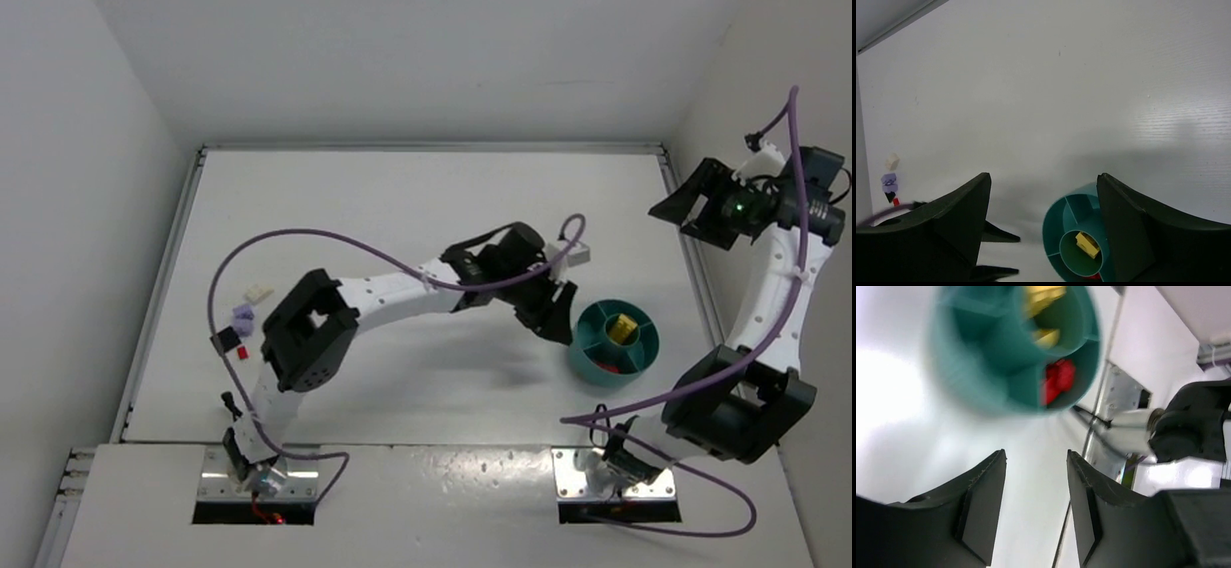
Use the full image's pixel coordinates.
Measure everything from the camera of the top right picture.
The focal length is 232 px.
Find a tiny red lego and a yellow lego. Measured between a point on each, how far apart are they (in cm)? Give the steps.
Tiny red lego: at (895, 201), depth ≈ 75.8 cm
Yellow lego: at (1087, 244), depth ≈ 29.1 cm
Gap across the image ≈ 56.0 cm
Depth gap = 75.8 - 29.1 = 46.7 cm
Distance = sqrt(gap across the image^2 + depth gap^2) = sqrt(56.0^2 + 46.7^2) = 72.9 cm
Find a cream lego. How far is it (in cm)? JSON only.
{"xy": [892, 160], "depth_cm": 74.2}
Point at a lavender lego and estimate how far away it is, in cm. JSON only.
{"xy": [889, 181], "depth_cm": 73.5}
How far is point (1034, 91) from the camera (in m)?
0.461
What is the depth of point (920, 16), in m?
0.639
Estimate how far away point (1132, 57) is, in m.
0.366
